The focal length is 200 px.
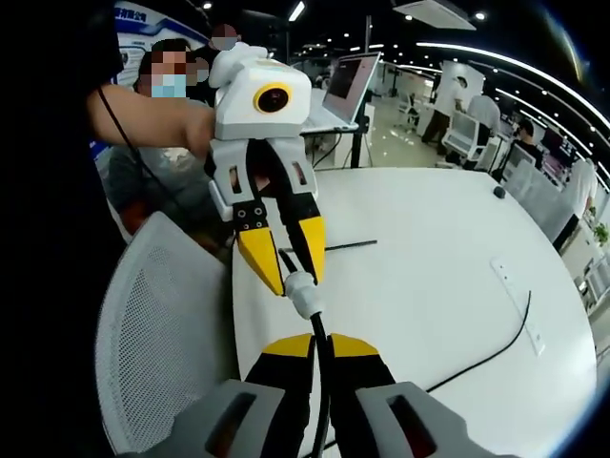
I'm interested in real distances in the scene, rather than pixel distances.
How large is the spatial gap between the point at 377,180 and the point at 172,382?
2.195 ft

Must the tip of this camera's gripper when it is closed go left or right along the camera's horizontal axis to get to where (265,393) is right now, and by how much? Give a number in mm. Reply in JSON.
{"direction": "left", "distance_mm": 19}

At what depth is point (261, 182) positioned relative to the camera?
190 millimetres

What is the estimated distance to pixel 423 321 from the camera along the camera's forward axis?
0.28 m

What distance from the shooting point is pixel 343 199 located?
499 millimetres

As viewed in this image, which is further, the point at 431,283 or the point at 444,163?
the point at 444,163

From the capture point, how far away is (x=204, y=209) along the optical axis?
657 mm

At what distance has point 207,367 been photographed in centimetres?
22.2

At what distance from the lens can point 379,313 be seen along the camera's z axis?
296 millimetres

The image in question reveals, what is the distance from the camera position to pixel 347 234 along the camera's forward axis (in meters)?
0.42

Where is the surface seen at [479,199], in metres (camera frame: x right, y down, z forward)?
(0.620, -0.137, 0.554)

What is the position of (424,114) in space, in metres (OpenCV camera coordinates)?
(2.166, -2.390, 2.959)

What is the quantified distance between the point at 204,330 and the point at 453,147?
2877 millimetres

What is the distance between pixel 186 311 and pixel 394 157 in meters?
3.01

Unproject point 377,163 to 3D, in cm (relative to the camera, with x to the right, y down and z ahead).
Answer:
(85.3, -96.6, 245.4)

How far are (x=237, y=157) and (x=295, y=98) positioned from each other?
0.216ft

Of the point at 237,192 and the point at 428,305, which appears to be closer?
the point at 237,192

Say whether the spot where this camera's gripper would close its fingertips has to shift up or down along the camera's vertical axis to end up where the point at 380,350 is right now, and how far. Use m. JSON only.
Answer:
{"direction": "down", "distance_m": 0.106}

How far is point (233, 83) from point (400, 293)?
365mm

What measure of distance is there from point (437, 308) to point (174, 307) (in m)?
0.43

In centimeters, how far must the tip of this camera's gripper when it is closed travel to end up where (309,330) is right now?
17.2

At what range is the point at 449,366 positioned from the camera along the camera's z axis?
217 millimetres

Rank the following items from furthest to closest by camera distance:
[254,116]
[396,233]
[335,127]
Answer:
[335,127] > [396,233] > [254,116]

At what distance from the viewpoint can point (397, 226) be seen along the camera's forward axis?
0.44 meters

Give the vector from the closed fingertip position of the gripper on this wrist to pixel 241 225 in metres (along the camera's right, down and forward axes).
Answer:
(-0.053, -0.069, 0.006)

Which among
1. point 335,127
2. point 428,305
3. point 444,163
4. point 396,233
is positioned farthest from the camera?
point 444,163

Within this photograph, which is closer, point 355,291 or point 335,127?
point 355,291
